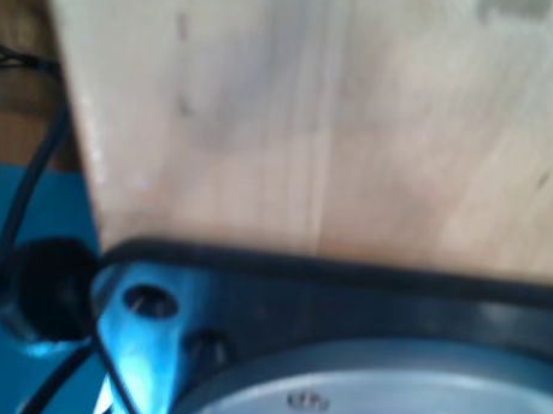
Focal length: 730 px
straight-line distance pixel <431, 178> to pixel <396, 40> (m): 0.028
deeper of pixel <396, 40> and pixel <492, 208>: pixel <492, 208>
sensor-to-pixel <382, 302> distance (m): 0.142
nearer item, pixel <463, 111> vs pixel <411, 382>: pixel <463, 111>
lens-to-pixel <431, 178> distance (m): 0.127
